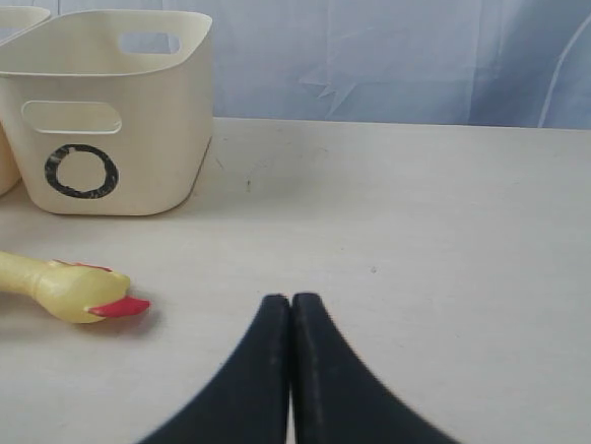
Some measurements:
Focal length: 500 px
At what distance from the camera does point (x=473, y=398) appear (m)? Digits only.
0.328
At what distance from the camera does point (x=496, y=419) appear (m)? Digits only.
0.317
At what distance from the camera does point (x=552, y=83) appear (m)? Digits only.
0.782
